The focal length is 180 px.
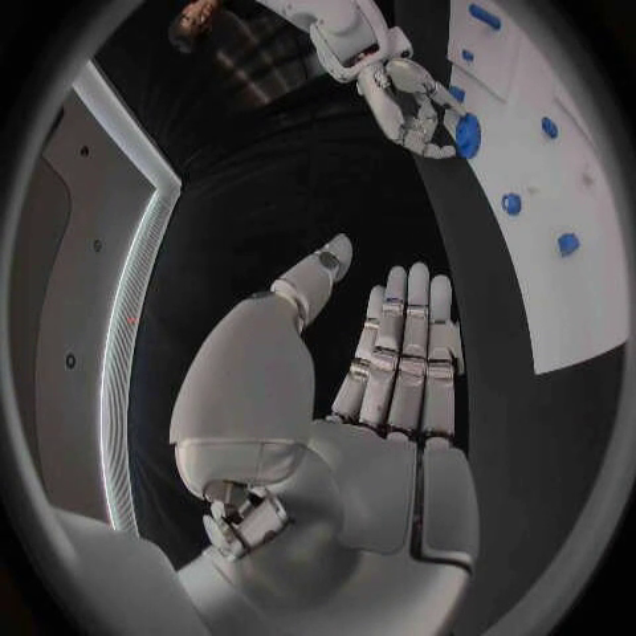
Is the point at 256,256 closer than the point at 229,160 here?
Yes

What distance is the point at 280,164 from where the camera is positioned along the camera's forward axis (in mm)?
878

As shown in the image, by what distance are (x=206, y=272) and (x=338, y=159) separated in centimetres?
80.2

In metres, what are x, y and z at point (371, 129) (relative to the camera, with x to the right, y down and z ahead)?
(0.303, -0.914, 0.834)

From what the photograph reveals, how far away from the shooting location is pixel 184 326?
27.00 inches

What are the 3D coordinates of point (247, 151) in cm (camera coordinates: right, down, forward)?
(-52.6, -94.7, 100.7)

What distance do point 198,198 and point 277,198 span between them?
2.240ft

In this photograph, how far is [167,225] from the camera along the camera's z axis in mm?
957

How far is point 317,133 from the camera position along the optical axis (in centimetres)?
90.8

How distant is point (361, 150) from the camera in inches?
30.99

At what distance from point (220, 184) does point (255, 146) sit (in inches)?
13.38

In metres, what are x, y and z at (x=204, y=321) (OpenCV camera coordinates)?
(-0.498, 0.010, 0.677)

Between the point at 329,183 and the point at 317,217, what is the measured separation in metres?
0.180

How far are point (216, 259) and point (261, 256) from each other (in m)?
0.257

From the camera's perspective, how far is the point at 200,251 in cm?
80.0

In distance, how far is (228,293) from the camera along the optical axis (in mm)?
695

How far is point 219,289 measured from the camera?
709 millimetres

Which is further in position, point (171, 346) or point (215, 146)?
point (215, 146)

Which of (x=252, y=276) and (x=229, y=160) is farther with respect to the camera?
(x=229, y=160)

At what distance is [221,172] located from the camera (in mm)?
996

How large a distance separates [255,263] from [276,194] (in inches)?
13.13
